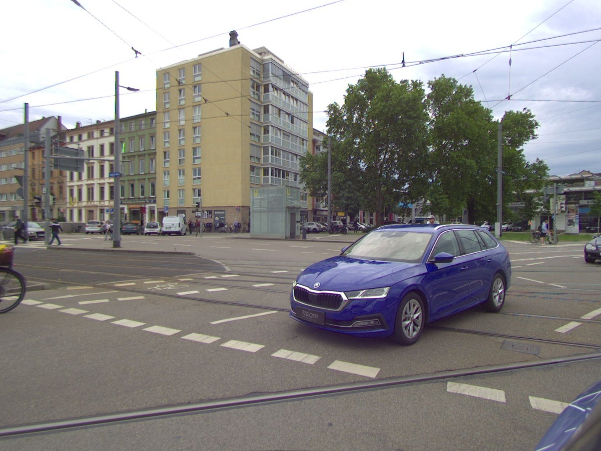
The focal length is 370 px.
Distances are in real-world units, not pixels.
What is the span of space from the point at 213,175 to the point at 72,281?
1566 inches

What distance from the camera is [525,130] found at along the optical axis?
5146 cm

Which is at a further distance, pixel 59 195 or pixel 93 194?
pixel 59 195

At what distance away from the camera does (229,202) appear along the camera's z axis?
154 ft

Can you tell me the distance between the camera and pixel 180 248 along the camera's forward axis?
20.0 meters

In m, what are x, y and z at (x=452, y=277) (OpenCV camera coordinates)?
(2.13, 0.70, 5.35)

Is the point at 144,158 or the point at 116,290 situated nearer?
the point at 116,290

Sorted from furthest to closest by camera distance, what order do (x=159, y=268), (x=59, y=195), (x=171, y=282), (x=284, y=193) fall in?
(x=59, y=195) → (x=284, y=193) → (x=159, y=268) → (x=171, y=282)

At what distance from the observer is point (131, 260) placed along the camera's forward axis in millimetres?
14616

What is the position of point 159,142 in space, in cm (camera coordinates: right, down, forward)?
(-2035, -1153, 5267)

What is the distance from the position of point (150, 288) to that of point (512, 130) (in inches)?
2234

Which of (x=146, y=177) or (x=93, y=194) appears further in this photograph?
(x=93, y=194)

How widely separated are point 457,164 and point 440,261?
5129 cm

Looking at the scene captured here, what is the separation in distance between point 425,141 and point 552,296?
119 feet

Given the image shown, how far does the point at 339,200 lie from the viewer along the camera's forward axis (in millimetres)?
47121

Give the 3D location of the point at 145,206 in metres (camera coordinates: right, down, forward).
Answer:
(-23.06, -2.71, 54.40)

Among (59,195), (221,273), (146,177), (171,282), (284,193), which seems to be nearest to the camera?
(171,282)

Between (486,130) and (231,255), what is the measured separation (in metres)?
41.1

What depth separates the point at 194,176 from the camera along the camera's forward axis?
50.5 meters

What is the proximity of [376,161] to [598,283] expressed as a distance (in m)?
40.8

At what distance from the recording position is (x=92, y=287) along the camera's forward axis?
8665 millimetres

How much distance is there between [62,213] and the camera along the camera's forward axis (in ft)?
211

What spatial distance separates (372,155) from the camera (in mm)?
42827
